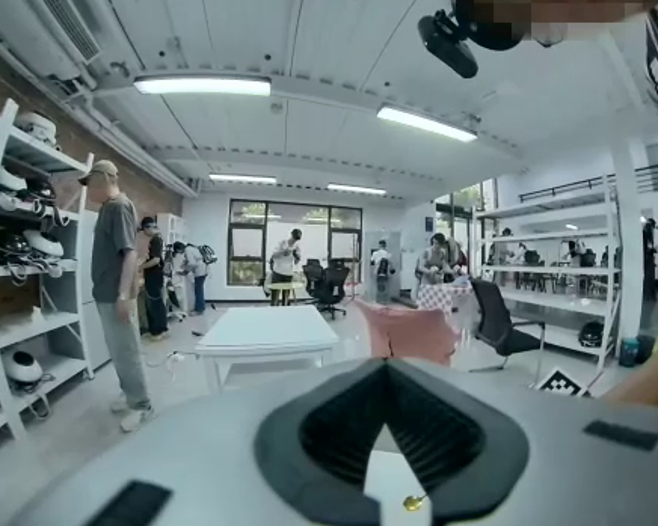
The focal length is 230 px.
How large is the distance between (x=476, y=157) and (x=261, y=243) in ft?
16.007

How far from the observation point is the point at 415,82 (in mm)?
1737

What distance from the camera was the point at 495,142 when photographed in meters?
2.391

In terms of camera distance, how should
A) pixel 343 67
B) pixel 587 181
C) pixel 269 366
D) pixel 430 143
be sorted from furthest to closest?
pixel 587 181 → pixel 430 143 → pixel 343 67 → pixel 269 366

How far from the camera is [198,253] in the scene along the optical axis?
13.768 feet

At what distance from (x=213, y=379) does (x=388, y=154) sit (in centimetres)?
376.6

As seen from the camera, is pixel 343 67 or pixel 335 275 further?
pixel 335 275

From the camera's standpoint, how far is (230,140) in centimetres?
328.8

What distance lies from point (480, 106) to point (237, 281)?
18.746 feet

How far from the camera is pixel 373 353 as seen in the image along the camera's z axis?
158.9 cm

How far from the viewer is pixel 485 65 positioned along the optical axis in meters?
1.282

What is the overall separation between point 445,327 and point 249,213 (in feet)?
16.877

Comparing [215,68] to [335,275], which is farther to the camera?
[335,275]

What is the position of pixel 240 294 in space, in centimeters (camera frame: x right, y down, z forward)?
(-213.1, 76.3, 549.7)

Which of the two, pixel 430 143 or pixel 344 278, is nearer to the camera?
pixel 430 143

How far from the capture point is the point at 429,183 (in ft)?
14.333

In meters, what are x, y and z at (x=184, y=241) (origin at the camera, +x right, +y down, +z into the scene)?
(-3.249, -0.430, 4.897)

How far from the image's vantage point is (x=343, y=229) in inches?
209.89

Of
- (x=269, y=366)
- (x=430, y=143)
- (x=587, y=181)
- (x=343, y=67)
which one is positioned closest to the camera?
(x=269, y=366)

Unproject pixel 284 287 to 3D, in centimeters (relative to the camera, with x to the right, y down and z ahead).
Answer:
(-65.0, 35.1, 335.7)

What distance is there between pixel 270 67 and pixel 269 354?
93.92 inches

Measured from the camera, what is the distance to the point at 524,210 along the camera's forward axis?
2313mm

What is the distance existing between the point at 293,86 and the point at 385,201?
3928 mm
